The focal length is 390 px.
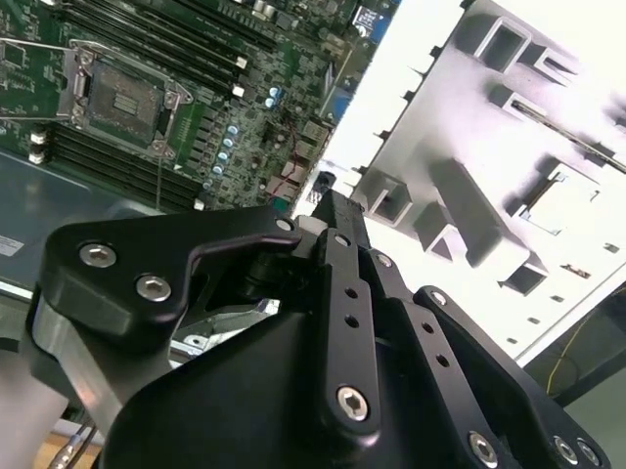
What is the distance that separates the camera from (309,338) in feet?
0.271

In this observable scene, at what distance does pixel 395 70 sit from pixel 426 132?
19.2cm

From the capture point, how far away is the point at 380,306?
4.19 inches

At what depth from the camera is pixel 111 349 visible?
2.67 inches

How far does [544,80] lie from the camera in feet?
1.049

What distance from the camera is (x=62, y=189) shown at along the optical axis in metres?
0.351

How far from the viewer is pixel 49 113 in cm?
33.8

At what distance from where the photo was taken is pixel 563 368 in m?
1.720

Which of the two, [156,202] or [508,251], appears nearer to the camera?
[508,251]

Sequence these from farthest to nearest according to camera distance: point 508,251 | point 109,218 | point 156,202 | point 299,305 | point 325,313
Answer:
point 156,202 > point 109,218 > point 508,251 > point 299,305 > point 325,313

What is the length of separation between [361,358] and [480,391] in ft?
0.143

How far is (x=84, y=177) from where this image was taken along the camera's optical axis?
1.207ft

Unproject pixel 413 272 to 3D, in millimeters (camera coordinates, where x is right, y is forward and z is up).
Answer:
(115, 436, -45)

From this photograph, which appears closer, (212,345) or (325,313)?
(325,313)

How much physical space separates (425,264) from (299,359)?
377 mm

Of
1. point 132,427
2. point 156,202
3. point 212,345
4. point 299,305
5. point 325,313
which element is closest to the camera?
point 132,427

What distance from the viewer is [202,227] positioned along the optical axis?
94 millimetres

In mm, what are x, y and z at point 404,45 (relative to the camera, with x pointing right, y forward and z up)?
(39, 163, 80)

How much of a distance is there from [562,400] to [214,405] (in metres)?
2.272

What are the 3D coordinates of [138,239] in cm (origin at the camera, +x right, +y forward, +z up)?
(-3.6, 8.0, -0.2)

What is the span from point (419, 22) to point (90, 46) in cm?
27.4

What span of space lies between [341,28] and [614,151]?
271 mm

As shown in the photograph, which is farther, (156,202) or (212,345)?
(156,202)
